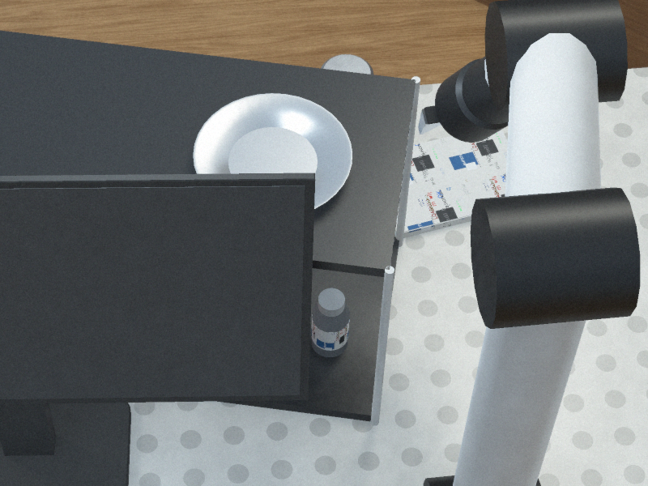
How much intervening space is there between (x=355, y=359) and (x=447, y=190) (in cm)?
27.3

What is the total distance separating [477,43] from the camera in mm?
3371

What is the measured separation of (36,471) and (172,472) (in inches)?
5.88

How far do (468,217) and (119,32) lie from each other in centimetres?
144.4

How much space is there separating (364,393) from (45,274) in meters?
0.489

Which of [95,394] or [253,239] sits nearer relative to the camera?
[253,239]

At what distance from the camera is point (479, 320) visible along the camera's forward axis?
2023mm

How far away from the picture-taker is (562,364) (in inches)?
55.99

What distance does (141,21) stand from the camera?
3.384 m

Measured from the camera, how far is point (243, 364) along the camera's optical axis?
1.730 meters

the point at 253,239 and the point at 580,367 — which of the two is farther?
the point at 580,367

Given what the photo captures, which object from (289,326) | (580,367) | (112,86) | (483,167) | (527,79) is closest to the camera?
(527,79)

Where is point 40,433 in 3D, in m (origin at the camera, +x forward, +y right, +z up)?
(1.853, -0.307, -0.207)

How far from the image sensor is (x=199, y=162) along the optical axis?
1.745 metres

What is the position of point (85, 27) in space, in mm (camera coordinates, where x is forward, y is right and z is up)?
(3370, -471, 424)

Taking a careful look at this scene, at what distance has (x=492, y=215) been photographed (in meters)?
1.305

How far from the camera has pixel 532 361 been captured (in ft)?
4.615
